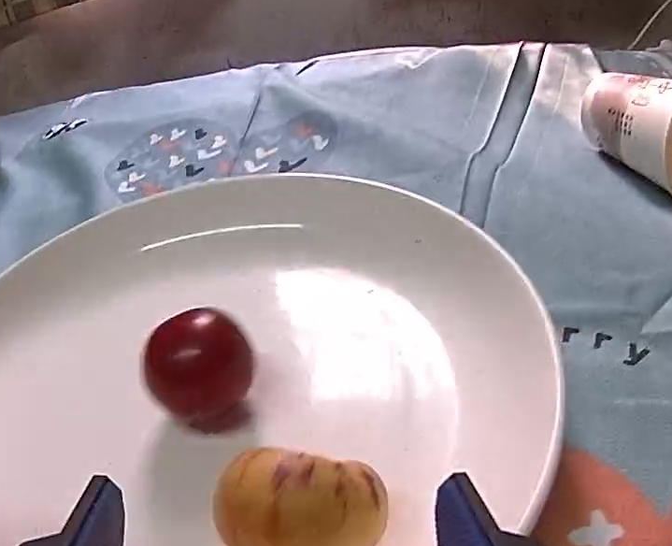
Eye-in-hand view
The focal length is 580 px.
| camera depth of the surface at 366,70 (cm) | 47.1 |
| the surface at 26,43 depth estimate (cm) | 98.2 |
| the surface at 632,538 z distance from camera (cm) | 14.5 |
| more distant: the surface at 478,196 or the surface at 53,427 | surface at 478,196 |
| the surface at 144,1 vs the surface at 590,287 closest | surface at 590,287 |
